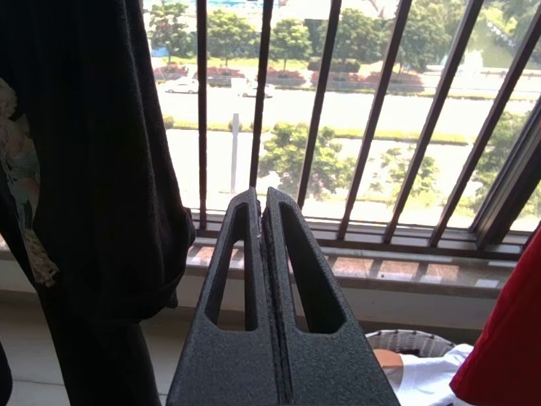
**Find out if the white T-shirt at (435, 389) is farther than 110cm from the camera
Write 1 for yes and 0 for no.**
0

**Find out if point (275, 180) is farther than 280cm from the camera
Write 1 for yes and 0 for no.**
0

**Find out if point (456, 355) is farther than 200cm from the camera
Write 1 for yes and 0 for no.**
0

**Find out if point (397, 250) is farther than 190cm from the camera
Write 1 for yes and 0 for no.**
0

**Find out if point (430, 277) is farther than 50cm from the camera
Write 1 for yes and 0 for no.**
1

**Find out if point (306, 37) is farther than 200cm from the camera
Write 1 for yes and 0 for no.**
0

